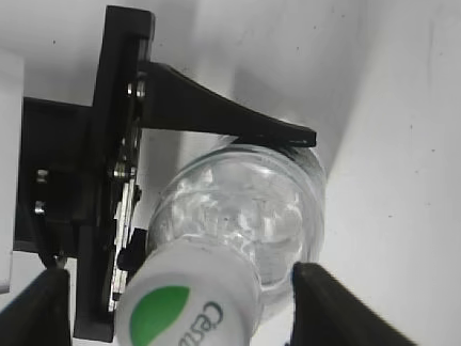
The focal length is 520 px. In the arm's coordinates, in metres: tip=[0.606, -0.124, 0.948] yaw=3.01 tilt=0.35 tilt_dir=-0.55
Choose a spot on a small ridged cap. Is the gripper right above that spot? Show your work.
Small ridged cap: at (187, 329)
Going straight down, the gripper lands at: (181, 307)
Gap right in the image ~ 0.004 m
Gap up in the image ~ -0.001 m
Image right, in the arm's axes = (cos(yaw), sin(yaw)) = (cos(3.01), sin(3.01)) = (-0.991, 0.131)
Image up, in the arm's axes = (-sin(yaw), cos(yaw)) = (-0.131, -0.991)
Move = gap right * image right + gap up * image up = 0.004 * (-0.991, 0.131) + (-0.001) * (-0.131, -0.991) = (-0.004, 0.002) m
Target = tip + move = (0.606, -0.124) + (-0.004, 0.002) = (0.602, -0.122) m
Length of the move = sqrt((-0.004)**2 + 0.002**2) = 0.004 m
Lined up (within 0.02 m)? 0.004 < 0.02, so yes
